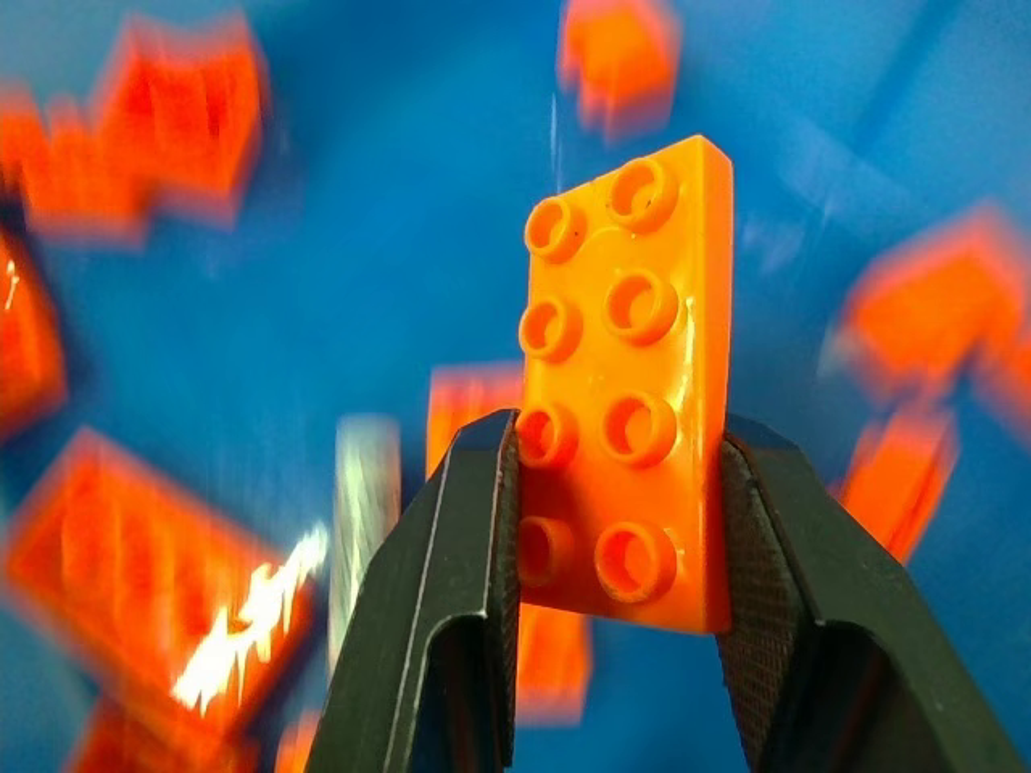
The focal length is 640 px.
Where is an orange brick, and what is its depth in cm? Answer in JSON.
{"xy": [624, 329], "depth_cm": 8.8}
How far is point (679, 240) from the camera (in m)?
0.088
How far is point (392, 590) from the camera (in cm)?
6.3
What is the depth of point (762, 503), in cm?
7.1
